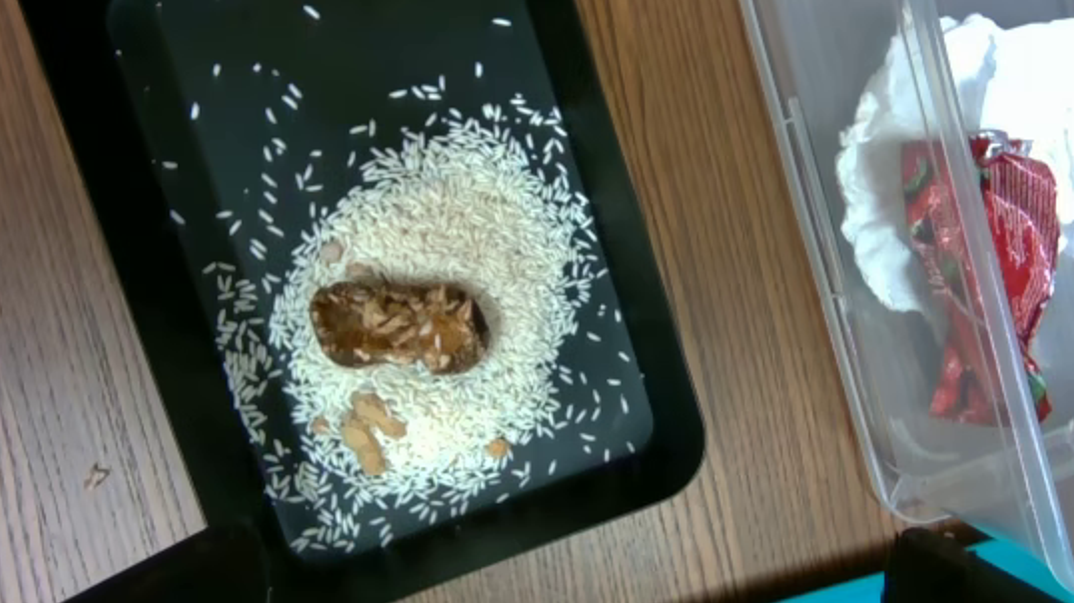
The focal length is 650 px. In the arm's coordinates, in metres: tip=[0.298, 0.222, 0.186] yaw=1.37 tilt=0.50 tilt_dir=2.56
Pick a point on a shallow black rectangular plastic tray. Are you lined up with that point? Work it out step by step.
Shallow black rectangular plastic tray: at (90, 6)
Going straight down, the gripper lands at: (489, 405)
Offset right in the image: about -0.156 m
Offset up in the image: about 0.156 m
Image right, in the arm's axes = (cos(yaw), sin(yaw)) = (cos(1.37), sin(1.37)) = (0.199, 0.980)
Image up, in the arm's axes = (-sin(yaw), cos(yaw)) = (-0.980, 0.199)
Move = offset right * image right + offset up * image up = -0.156 * (0.199, 0.980) + 0.156 * (-0.980, 0.199) = (-0.184, -0.122) m
New position = tip + move = (0.298, 0.222) + (-0.184, -0.122) = (0.114, 0.100) m
Distance to move = sqrt((-0.184)^2 + (-0.122)^2) = 0.221 m
Lined up (within 0.02 m)? 0.221 >= 0.02, so no
